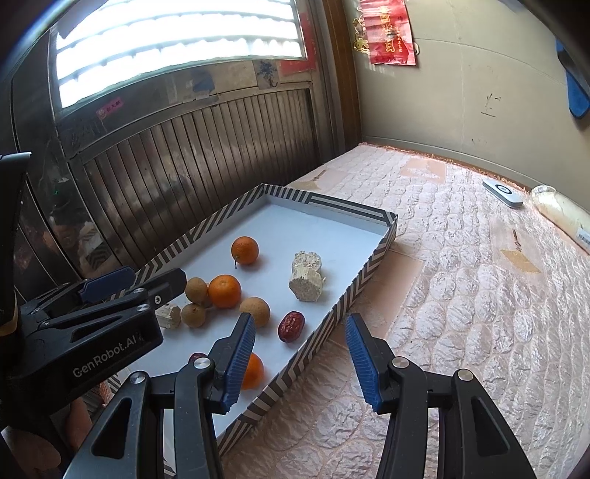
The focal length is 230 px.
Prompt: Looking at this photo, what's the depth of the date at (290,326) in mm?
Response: About 180mm from the camera.

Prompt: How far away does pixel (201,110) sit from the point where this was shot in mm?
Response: Looks like 335mm.

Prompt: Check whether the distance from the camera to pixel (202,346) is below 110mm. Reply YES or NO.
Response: NO.

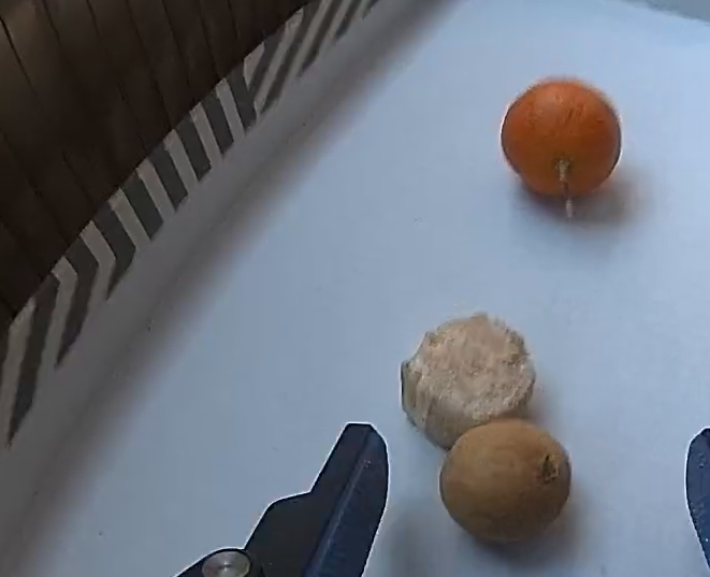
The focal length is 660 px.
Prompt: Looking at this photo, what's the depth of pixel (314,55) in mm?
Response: About 203mm from the camera.

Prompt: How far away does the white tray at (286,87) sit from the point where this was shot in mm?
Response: Looks like 196mm.

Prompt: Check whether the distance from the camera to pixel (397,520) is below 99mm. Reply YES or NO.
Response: NO.

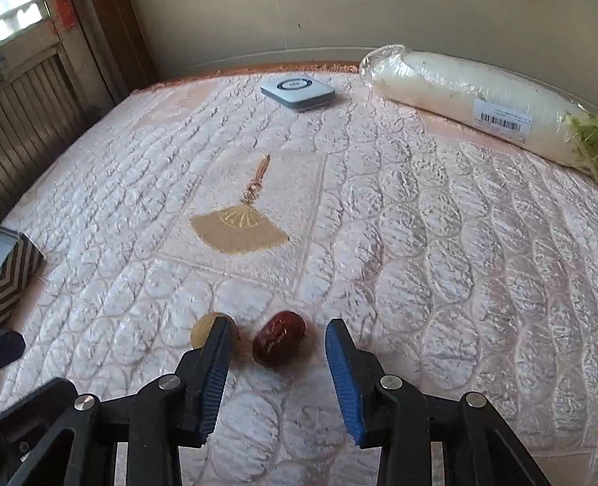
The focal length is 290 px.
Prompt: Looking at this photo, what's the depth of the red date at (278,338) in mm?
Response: About 123mm from the camera.

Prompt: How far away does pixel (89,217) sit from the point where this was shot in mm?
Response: Looks like 224mm.

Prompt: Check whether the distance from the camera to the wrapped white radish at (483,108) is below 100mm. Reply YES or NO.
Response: NO.

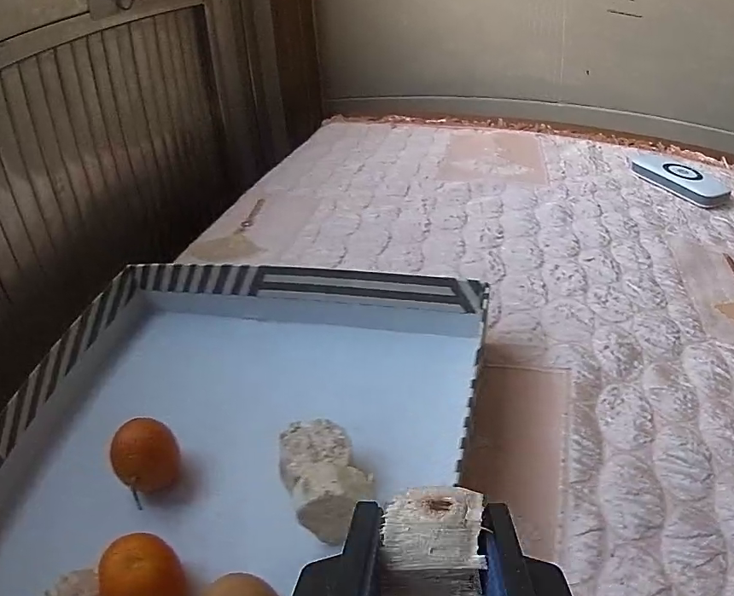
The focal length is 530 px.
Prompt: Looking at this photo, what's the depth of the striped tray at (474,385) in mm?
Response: About 200mm from the camera.

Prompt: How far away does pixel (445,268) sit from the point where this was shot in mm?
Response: Looks like 340mm.

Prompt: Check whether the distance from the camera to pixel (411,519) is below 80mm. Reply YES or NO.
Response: NO.

